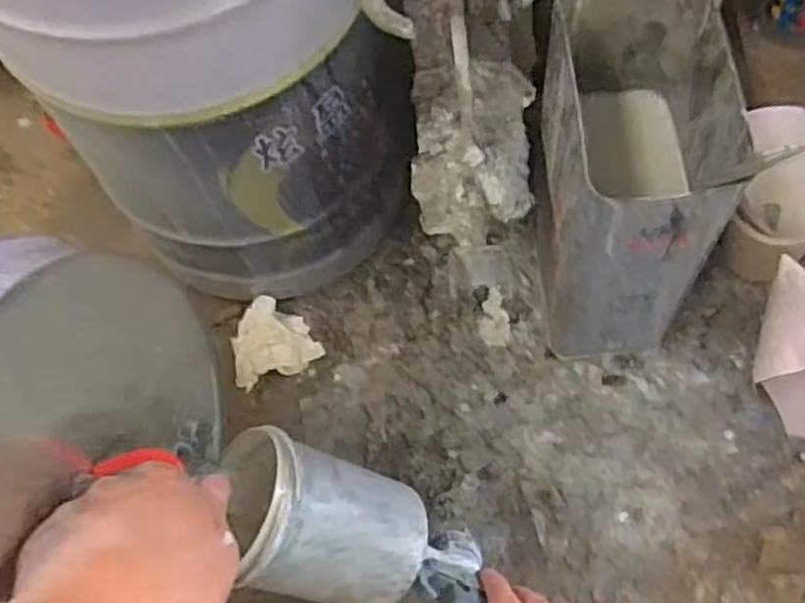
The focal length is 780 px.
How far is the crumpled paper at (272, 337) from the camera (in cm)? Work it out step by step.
Edges: (235, 381), (310, 329)
Real size ≈ 8.3 cm
Size in pixels = √((310 − 235)² + (381 − 329)²) = 91 px
Distance from the camera = focal length × real size / size in pixels = 780 × 8.3 / 91 = 71.1 cm
